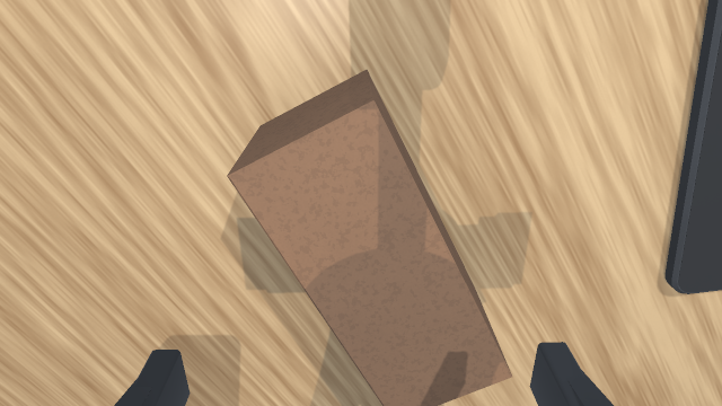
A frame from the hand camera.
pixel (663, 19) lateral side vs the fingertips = right
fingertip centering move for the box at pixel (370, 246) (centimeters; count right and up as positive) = (0.4, 1.3)
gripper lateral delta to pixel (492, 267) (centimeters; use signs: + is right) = 6.3
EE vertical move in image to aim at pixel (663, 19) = up
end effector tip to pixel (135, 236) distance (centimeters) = 13.8
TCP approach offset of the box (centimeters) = 3.8
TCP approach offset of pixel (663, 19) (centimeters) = 9.9
